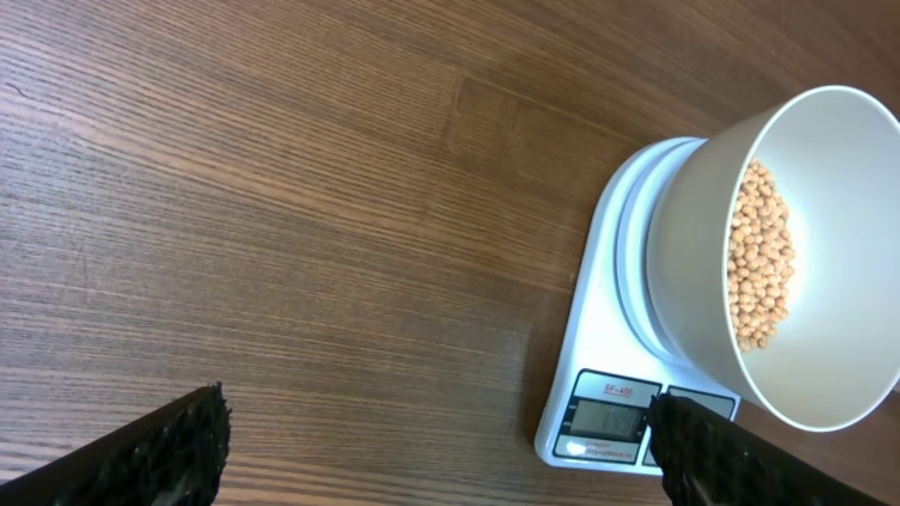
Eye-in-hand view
Relative to my fingertips, how far to the side is the scale at pixel (623, 363)? I need it in cm.
Right 10.3 cm

Determine whether the white bowl at pixel (823, 139) is within 20 cm of the end-effector fingertips. (yes/no)
No

How far does the TCP still need to travel forward to reach the level of the scale at pixel (623, 363)? I need it in cm.
~14.4 cm

